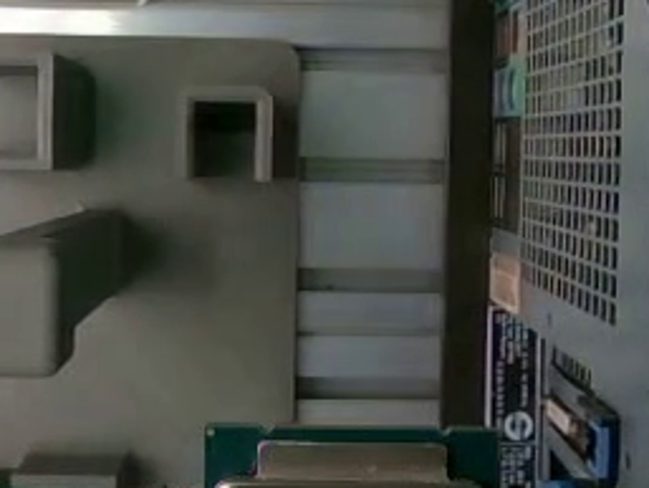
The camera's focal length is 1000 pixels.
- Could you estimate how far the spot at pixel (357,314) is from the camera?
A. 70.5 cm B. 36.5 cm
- B
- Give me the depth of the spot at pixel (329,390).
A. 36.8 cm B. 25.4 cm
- A
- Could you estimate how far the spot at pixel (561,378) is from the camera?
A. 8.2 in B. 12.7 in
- B
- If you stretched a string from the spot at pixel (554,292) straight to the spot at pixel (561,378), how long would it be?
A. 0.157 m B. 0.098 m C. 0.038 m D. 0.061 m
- D
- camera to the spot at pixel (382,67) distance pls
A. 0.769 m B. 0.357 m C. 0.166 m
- B
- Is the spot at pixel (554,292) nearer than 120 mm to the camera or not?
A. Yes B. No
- B
